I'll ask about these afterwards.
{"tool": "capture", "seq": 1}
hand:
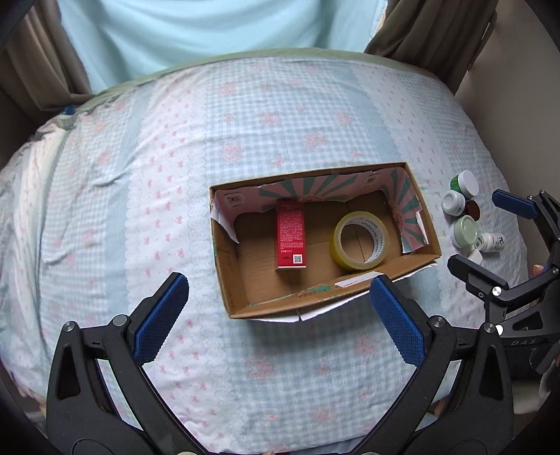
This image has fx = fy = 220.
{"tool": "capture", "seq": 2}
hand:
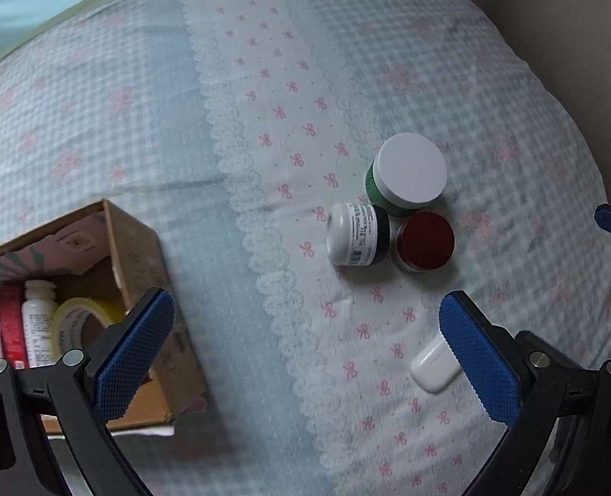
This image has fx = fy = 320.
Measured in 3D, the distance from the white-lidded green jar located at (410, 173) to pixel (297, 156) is 4.7 inches.
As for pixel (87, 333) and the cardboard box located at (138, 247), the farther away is pixel (87, 333).
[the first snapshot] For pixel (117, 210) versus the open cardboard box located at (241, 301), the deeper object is pixel (117, 210).
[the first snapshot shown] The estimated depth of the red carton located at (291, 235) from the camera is 12.6 inches.
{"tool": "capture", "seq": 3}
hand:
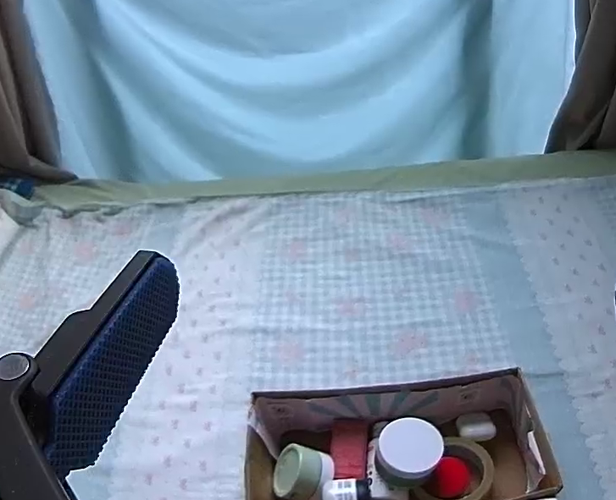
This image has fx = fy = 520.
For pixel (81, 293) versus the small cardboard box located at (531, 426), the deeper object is pixel (81, 293).
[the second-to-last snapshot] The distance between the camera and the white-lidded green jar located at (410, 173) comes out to 10.4 inches.
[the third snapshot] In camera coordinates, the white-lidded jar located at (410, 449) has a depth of 20.7 inches.
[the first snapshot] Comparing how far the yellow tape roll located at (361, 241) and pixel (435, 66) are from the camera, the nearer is the yellow tape roll located at (361, 241).
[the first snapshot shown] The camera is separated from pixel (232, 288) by 10.5 inches.
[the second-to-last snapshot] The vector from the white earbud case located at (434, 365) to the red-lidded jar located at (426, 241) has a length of 4.7 inches.
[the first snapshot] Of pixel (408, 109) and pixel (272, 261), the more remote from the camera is pixel (408, 109).
